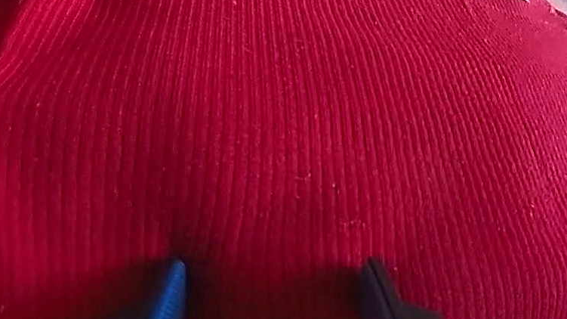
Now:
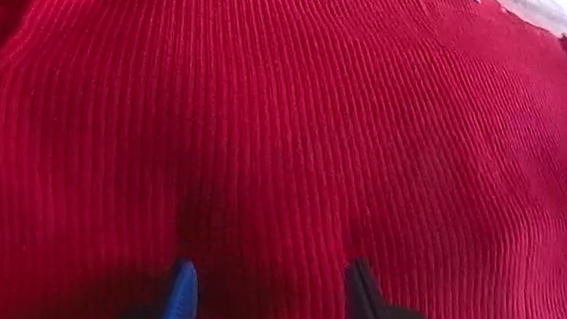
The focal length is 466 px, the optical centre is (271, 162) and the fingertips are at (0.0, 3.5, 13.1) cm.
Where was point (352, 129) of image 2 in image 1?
[385, 154]
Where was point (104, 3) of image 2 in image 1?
[102, 12]
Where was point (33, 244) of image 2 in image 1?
[12, 298]
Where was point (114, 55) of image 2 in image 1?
[106, 73]
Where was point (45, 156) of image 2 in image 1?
[27, 191]
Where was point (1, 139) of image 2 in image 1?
out of view
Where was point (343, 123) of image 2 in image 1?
[374, 148]
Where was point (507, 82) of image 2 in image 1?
[560, 92]
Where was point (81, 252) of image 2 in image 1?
[64, 304]
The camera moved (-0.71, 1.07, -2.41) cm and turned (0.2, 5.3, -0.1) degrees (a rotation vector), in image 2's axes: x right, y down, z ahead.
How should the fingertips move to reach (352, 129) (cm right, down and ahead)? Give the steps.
Match in image 1: (385, 154)
Lens distortion: small
Corrected for the turn = (385, 154) rotated by (-0.2, -5.3, 0.1) degrees = (340, 156)
Shift in y = 156 − 129 = 27 px
Pixels from centre = 156 − 162 = -6 px
Depth = (focal length × move down − pixels from centre × move ahead) ÷ shift = (466 × 1.07 − (-6) × (-2.41)) ÷ 27 = (498.62 − 14.46) ÷ 27 = 484.16 ÷ 27 = 17.9 cm
Right of the camera = (x − centre x) × depth ÷ focal length = (352 − 271) × 17.9 ÷ 466 = 3.1 cm
Down from the camera = (y − centre y) × depth ÷ focal length = (129 − 162) × 17.9 ÷ 466 = -1.3 cm
Offset = (right, down, depth) − fingertips = (3.1, -1.3, 17.9) − (0.0, 3.5, 13.1) = (3.1, -4.8, 4.8) cm
Would the fingertips close on that exact spot? no
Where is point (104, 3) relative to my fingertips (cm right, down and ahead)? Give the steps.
Match in image 1: (102, 12)
Lens distortion: noticeable, but triangulation still works here
Corrected for the turn = (102, 12) rotated by (-0.2, -5.3, 0.1) degrees = (52, 8)
Shift in x = 52 − 104 = -52 px
Pixels from centre = 52 − 271 = -219 px
Depth = (focal length × move right − pixels from centre × move ahead) ÷ shift = (466 × (-0.71) − (-219) × (-2.41)) ÷ (-52) = (-330.86 − 527.79) ÷ (-52) = -858.65 ÷ (-52) = 16.5 cm
Right of the camera ≈ -6.5 cm
Down from the camera ≈ -6.2 cm
Offset = (right, down, depth) − fingertips = (-6.5, -6.2, 16.5) − (0.0, 3.5, 13.1) = (-6.5, -9.7, 3.4) cm
Would the fingertips close on that exact spot? no
